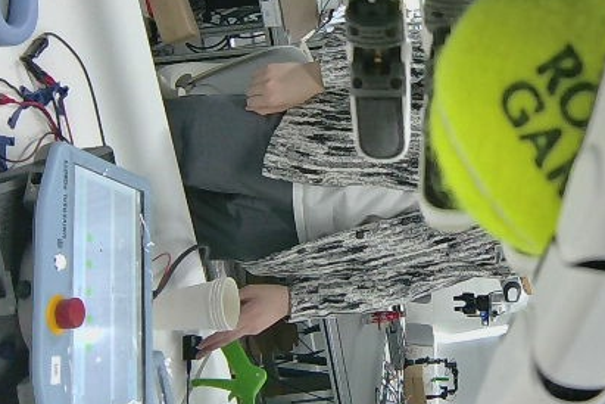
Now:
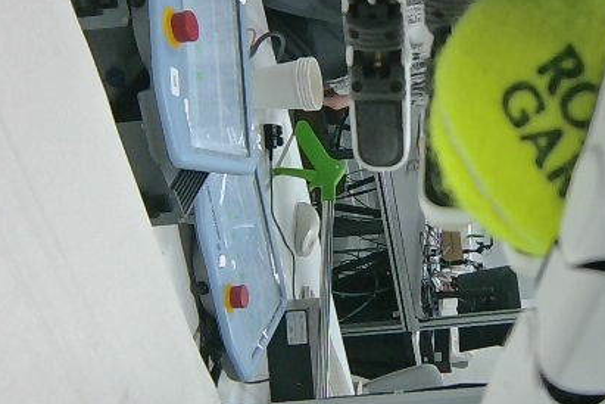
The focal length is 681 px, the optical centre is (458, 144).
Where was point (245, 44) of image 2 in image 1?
[148, 291]
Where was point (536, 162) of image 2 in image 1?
moved
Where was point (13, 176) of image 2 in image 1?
out of view
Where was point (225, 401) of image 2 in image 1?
out of view
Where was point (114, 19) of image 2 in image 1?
[1, 308]
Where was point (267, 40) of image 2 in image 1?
[191, 254]
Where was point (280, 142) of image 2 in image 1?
[199, 353]
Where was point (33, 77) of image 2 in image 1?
out of view
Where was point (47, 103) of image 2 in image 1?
out of view
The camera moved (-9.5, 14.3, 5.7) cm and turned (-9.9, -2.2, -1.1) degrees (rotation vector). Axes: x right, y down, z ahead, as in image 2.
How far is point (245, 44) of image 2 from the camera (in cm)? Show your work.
Same point in image 1: (148, 291)
Lens distortion: small
With the camera's turn undone = (148, 291) rotated by (9.9, 2.2, 1.1) degrees = (184, 164)
Disparity in y = 164 − 44 = 120 px
Pixels from centre = 164 − 144 = 20 px
Depth = (focal length × move down − pixels from centre × move ahead) ÷ disparity = (681 × 14.3 − 20 × 5.7) ÷ 120 = (9738.3 − 114) ÷ 120 = 9624.3 ÷ 120 = 80.2 cm
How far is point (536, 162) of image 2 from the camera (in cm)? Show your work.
Same point in image 1: it moved, so can't triangulate
Estimated depth ≈ 9.6 cm
